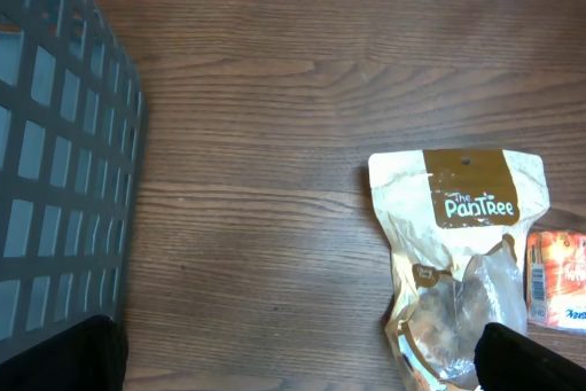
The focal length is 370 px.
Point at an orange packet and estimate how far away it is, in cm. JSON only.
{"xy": [569, 275], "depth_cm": 29.0}
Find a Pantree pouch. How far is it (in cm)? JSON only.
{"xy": [460, 200], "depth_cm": 28.1}
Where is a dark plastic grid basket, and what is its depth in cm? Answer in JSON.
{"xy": [39, 114], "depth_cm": 17.6}
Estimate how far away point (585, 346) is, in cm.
31.0
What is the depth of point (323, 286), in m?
0.32
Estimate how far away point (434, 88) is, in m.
0.34
